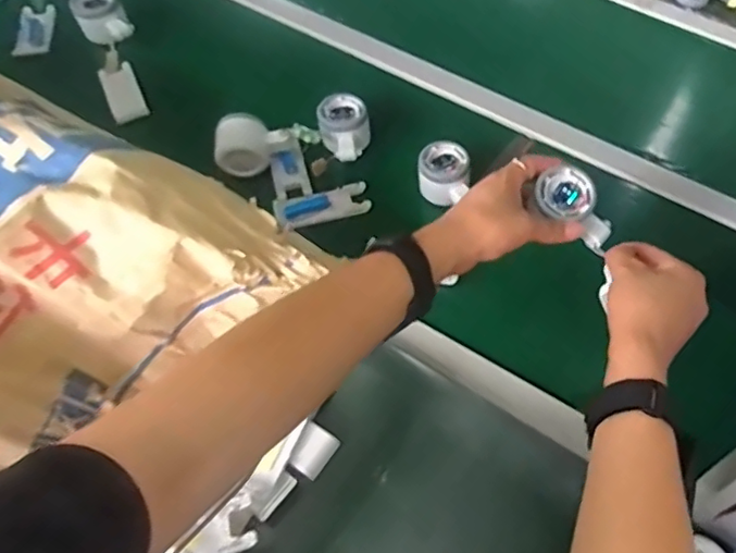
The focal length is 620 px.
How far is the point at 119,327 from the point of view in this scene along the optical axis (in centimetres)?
55.0

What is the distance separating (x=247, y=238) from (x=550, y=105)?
949mm

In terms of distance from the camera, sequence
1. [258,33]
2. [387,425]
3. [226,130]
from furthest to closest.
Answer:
1. [258,33]
2. [226,130]
3. [387,425]

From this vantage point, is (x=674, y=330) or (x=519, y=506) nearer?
(x=674, y=330)

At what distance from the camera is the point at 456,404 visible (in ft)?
1.87

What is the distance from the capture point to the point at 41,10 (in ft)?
3.53

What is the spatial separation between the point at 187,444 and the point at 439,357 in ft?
0.93

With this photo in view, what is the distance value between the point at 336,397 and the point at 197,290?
0.16 m

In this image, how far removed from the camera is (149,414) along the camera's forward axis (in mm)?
353

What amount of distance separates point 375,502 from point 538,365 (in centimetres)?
23.8

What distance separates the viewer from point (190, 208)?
546mm

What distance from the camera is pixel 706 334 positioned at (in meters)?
0.82

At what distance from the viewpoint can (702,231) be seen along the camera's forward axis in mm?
810

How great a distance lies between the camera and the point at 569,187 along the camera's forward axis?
0.55 meters

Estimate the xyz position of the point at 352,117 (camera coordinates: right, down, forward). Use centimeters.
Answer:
(-1.4, -19.8, 78.1)

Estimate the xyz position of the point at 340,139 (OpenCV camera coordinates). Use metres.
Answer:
(-0.027, -0.165, 0.762)

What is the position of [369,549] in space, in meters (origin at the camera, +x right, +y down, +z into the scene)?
(0.005, 0.228, 0.539)

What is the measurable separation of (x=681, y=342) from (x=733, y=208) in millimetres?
395

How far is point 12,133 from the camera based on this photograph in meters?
0.59

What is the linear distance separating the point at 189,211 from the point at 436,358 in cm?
24.8

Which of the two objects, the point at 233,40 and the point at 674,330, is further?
the point at 233,40

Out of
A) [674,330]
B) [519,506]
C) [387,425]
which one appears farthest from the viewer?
[387,425]

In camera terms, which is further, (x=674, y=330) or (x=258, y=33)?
(x=258, y=33)
